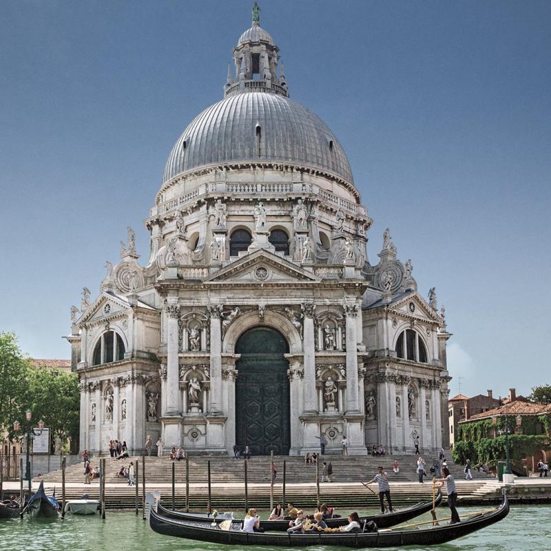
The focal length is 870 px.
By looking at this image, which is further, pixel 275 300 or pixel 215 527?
pixel 275 300

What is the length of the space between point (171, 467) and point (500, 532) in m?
16.3

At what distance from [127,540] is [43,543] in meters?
2.40

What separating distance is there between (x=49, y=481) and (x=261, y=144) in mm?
23013

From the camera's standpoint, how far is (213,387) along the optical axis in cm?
4194

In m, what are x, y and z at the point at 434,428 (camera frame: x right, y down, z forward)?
(9.15, 8.79, 50.06)

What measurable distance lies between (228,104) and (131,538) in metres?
34.3

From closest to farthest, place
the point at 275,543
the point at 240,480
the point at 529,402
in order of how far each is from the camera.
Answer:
1. the point at 275,543
2. the point at 240,480
3. the point at 529,402

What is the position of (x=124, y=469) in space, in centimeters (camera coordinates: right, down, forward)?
(-653, 837, 3769)

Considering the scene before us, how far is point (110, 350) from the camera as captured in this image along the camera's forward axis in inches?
1898

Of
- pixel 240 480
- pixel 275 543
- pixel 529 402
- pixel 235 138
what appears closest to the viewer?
pixel 275 543

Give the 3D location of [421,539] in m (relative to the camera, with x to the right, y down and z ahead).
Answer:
(3.91, 7.05, 23.30)

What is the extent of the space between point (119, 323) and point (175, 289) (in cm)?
596

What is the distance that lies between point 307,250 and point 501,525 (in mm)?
19727

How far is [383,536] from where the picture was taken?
2325 centimetres

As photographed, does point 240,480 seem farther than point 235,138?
No

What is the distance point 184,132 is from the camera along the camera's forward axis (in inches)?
2200

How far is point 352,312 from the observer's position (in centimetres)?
4319

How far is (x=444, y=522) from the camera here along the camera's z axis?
26.9 meters

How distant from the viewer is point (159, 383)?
47.1 meters

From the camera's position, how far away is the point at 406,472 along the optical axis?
128 ft

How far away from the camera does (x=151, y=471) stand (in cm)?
3800

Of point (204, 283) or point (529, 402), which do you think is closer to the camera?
point (204, 283)
